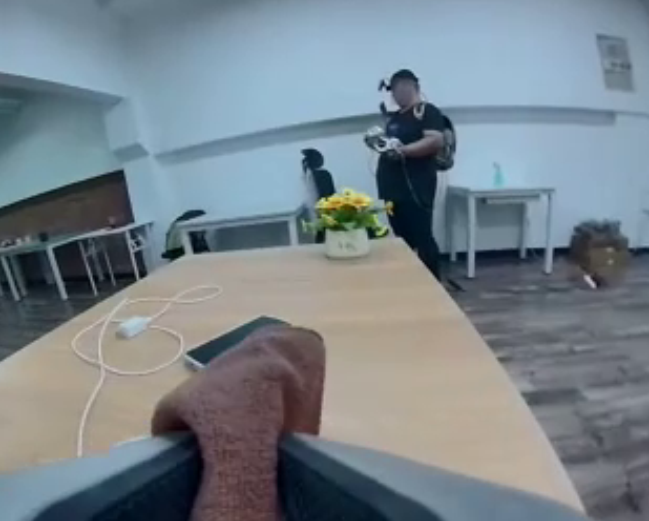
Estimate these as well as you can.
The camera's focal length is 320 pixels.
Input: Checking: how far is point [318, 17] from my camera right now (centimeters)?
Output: 256.1 cm
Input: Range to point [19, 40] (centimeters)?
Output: 137.9 cm
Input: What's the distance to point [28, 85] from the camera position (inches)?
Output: 64.1 in
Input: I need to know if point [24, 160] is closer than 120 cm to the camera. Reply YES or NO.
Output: NO
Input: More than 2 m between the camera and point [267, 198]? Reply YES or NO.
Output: YES
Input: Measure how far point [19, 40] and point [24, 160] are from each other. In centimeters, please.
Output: 241.1 cm
